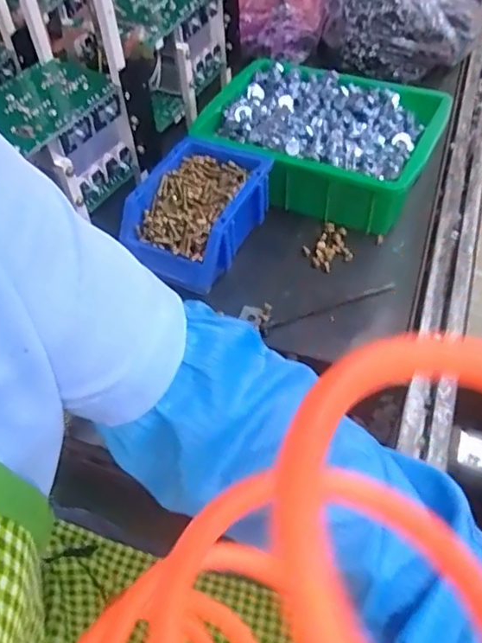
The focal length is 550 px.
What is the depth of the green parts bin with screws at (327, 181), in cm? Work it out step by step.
Edge pixels: (207, 106), (423, 170)
True size ~ 25.6 cm
Size in the image = sqrt((423 - 207)**2 + (170 - 106)**2) = 225 px
Distance from the camera = focal length * true size / size in the image = 550 * 25.6 / 225 = 62.6 cm
